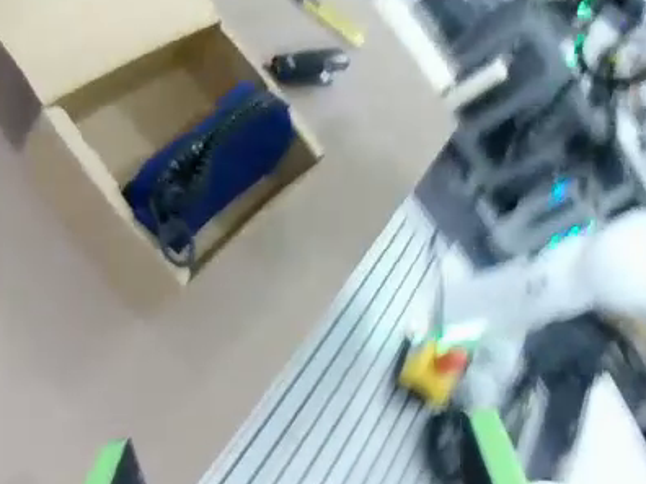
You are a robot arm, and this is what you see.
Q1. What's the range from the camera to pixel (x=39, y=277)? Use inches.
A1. 17.8 inches

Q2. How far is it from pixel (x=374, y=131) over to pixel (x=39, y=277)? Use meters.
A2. 0.534 meters

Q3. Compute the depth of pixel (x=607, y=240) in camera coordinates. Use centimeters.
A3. 80.2 centimeters

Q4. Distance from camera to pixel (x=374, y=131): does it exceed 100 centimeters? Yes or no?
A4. no

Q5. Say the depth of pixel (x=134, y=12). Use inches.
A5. 19.9 inches

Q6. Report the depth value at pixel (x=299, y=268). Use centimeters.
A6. 65.9 centimeters

